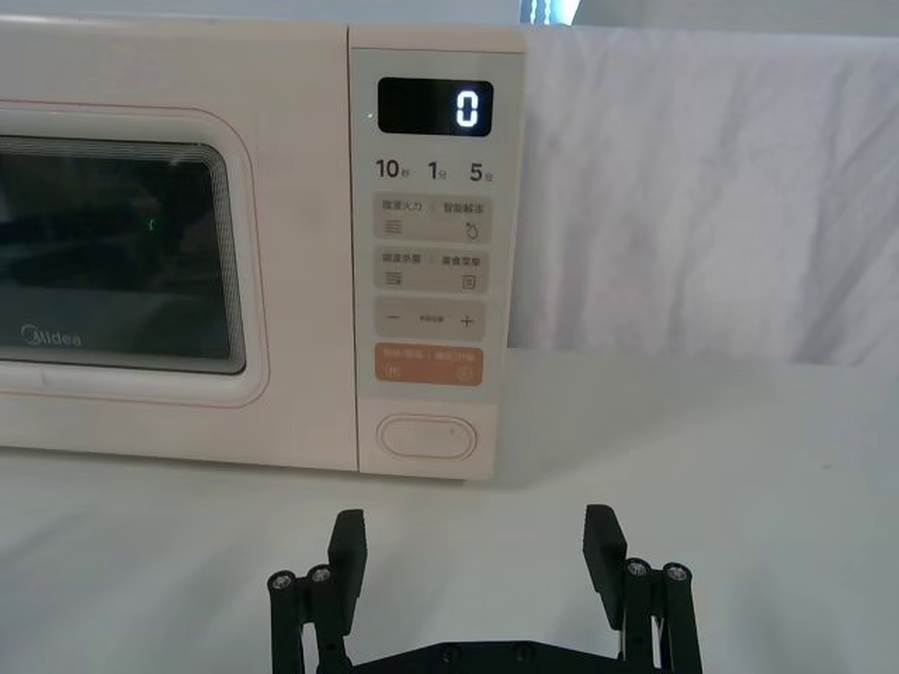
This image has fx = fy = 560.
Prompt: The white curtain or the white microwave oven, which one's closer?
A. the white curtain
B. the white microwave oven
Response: B

